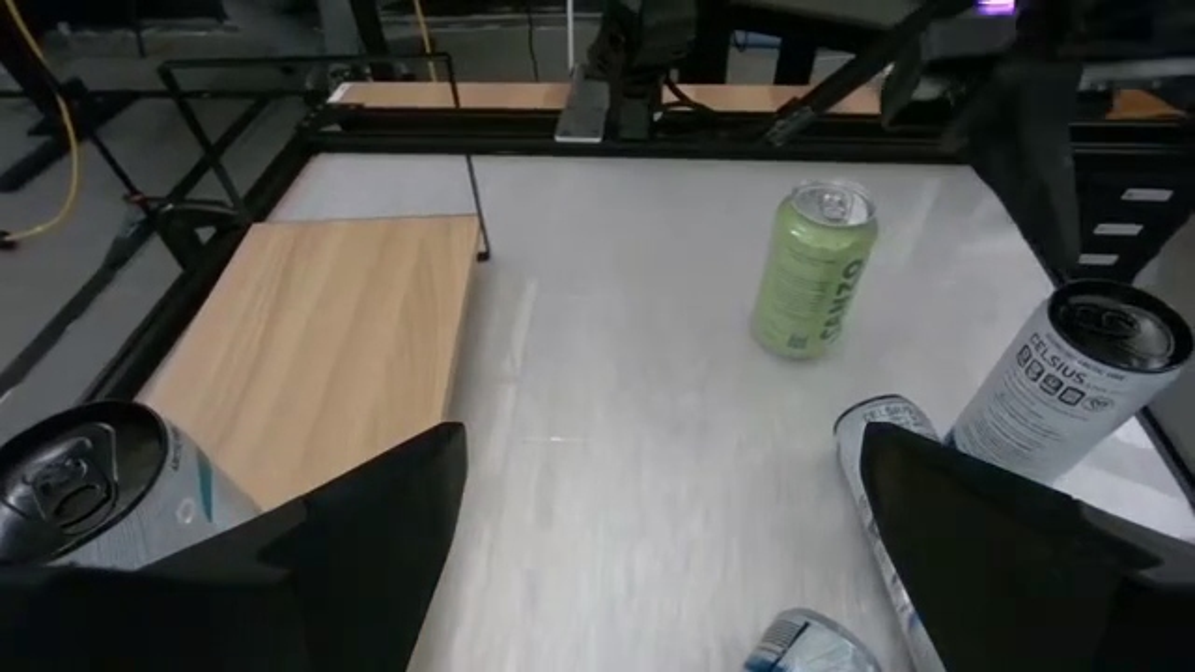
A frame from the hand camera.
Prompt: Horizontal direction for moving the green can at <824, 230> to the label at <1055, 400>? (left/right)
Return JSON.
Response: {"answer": "right"}

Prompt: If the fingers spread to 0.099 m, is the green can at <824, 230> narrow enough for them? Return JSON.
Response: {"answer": true}

